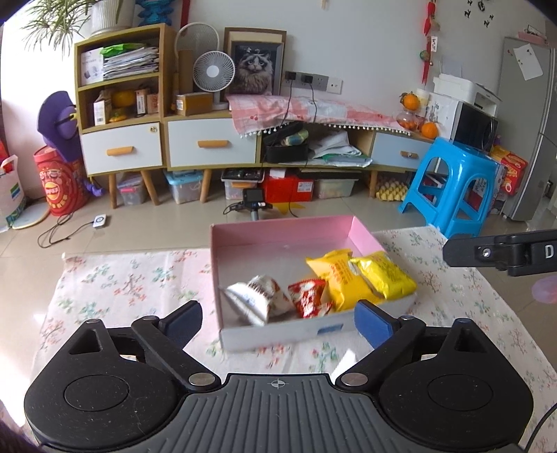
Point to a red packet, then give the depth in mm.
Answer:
[308, 296], 309 mm

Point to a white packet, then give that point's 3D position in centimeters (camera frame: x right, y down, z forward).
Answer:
(259, 296), at (-2.2, 6.2, 28.6)

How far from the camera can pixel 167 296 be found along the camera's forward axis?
1.080ft

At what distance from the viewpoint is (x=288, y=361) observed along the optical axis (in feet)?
0.897

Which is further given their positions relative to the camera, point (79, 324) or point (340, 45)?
point (340, 45)

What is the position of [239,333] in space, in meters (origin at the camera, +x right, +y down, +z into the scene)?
(-0.041, 0.096, 0.254)

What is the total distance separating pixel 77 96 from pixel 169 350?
1.163 metres

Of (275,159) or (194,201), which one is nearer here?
(275,159)

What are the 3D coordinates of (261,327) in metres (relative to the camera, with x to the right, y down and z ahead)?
(-0.018, 0.088, 0.256)

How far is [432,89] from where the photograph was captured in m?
1.201

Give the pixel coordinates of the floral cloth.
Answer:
(122,279)

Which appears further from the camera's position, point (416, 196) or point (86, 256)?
point (416, 196)

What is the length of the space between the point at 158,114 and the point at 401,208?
1255 mm

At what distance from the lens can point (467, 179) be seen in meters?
0.877

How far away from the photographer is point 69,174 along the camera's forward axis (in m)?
0.916

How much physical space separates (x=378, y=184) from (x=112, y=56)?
57.65 inches

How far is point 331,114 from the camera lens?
3.374ft

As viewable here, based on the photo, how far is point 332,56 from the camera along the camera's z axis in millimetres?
1069

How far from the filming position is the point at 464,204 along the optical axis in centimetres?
114.9

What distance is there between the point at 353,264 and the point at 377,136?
0.991m
